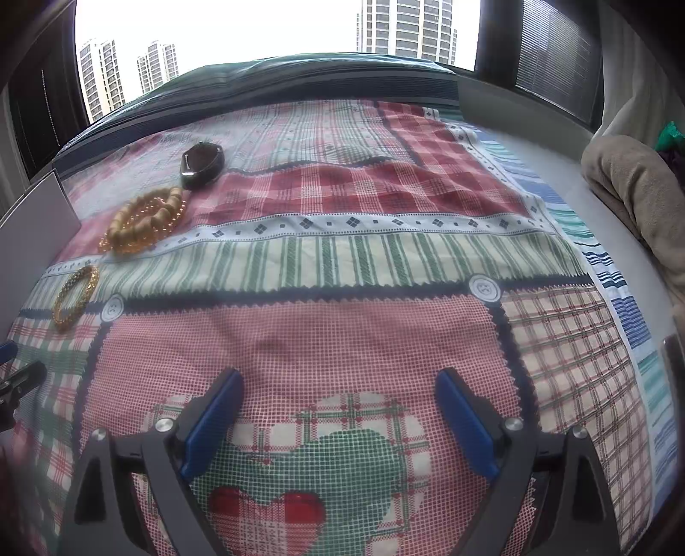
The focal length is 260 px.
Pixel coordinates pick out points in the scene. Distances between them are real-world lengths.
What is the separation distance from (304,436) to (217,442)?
3.5cm

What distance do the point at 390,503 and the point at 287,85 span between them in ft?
2.021

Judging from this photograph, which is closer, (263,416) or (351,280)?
(263,416)

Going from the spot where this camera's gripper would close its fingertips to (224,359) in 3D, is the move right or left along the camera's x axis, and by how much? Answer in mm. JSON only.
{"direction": "left", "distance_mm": 55}

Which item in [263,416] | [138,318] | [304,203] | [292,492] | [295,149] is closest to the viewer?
[292,492]

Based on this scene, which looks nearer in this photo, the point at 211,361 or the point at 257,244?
the point at 211,361

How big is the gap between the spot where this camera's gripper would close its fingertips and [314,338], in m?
0.021

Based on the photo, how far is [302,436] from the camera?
9.3cm

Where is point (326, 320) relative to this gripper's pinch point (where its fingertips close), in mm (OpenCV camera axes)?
(-7, -24, 0)

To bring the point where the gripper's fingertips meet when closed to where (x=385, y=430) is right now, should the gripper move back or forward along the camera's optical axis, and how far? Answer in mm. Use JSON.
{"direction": "back", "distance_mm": 34}

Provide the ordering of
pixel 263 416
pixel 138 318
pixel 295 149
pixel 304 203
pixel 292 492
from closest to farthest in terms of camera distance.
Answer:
pixel 292 492 → pixel 263 416 → pixel 138 318 → pixel 304 203 → pixel 295 149

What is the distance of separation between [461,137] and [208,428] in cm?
43.9

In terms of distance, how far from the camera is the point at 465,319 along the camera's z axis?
13.0cm

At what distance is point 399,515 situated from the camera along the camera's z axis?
7.2 centimetres

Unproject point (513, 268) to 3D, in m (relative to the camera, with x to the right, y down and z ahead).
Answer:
(0.124, -0.019, 0.155)

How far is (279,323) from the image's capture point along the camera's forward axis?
0.128m

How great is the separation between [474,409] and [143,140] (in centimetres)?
68.8

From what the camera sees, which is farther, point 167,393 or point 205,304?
point 205,304

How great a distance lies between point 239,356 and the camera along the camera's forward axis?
116mm

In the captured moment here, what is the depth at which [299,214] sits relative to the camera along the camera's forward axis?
18.4 centimetres

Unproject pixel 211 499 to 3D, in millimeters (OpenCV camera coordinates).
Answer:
(-51, 82, 72)

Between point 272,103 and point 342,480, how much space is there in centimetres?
59.2

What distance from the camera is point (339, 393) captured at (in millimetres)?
106

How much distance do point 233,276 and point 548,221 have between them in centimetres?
28.6

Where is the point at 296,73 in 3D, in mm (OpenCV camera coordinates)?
(-83, -451, 389)

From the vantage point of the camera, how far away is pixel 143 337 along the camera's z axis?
0.392 feet

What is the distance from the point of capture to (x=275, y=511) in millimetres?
72
